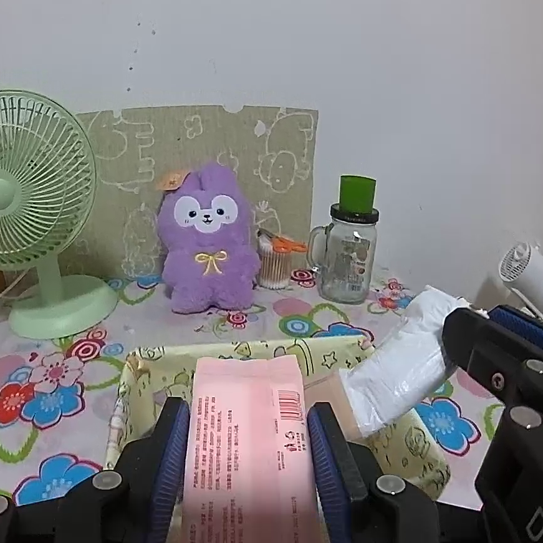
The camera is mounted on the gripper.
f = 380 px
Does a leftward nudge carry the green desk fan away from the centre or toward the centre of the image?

away from the centre

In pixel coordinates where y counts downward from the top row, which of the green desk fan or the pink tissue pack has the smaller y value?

the green desk fan

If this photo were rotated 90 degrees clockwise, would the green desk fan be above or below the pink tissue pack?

above

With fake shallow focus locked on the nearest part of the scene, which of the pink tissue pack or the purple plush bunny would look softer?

the purple plush bunny

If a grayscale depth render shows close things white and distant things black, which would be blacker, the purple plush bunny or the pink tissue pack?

the purple plush bunny

